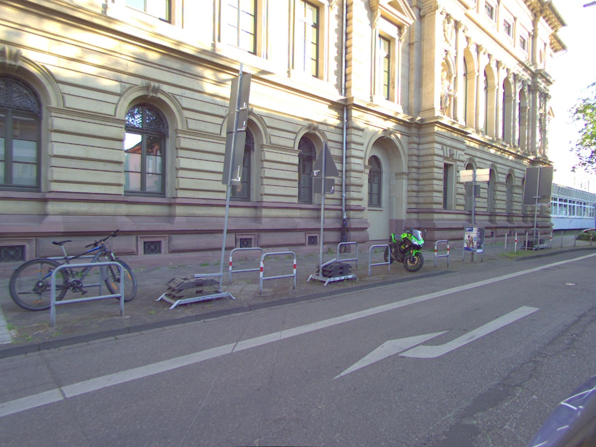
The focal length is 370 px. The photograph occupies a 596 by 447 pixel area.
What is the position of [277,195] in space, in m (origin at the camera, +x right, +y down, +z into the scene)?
(-0.70, -0.89, 12.42)

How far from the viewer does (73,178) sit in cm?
811

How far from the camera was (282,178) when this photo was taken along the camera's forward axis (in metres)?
12.5

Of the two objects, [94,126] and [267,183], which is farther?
[267,183]

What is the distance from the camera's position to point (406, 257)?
35.2ft

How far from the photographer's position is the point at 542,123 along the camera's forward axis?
28996 mm

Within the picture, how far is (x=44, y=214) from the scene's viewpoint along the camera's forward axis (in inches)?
316

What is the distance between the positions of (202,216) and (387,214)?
32.5ft

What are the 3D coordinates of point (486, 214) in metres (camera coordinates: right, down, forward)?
(10.74, -0.51, 21.87)

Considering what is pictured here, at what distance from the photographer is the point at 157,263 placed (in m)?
9.32

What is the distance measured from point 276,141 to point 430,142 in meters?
8.52

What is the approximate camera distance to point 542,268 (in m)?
12.1

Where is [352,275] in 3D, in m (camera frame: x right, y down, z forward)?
(1.25, 1.16, 8.73)

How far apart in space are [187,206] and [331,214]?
19.7 ft

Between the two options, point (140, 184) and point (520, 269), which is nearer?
point (140, 184)

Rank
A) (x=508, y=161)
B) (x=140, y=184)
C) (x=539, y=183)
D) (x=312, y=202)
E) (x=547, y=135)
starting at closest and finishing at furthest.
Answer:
(x=140, y=184) → (x=312, y=202) → (x=539, y=183) → (x=508, y=161) → (x=547, y=135)

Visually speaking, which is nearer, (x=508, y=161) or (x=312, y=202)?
(x=312, y=202)

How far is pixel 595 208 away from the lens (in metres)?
47.9

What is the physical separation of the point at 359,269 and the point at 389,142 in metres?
8.76

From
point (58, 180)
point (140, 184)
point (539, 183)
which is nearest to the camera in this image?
point (58, 180)

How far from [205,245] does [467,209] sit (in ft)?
47.2

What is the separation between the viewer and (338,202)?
14.6 metres

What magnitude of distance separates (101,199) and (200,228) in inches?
106
